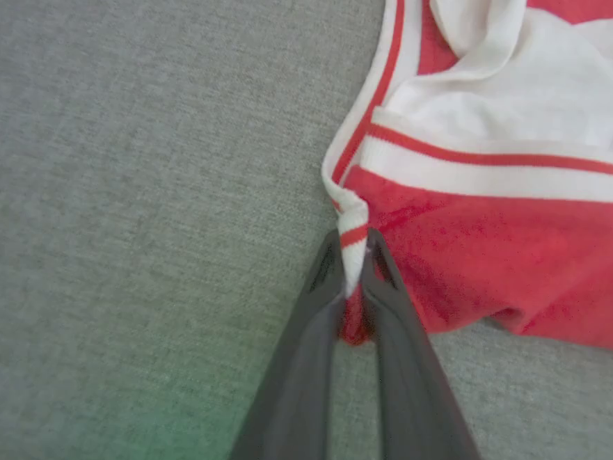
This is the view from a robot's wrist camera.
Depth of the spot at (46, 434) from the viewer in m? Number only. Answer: 0.090
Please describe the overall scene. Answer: A dark two-fingered gripper reaches in from the bottom of the view, with its tips at the edge of a crumpled red and white striped cloth. The cloth rests on a plain grey surface, which takes on a greenish tint toward the lower left.
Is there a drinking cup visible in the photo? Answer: No, there is no drinking cup visible in the photo.
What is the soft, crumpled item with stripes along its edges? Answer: It is a piece of red and white fabric that appears to be a garment.
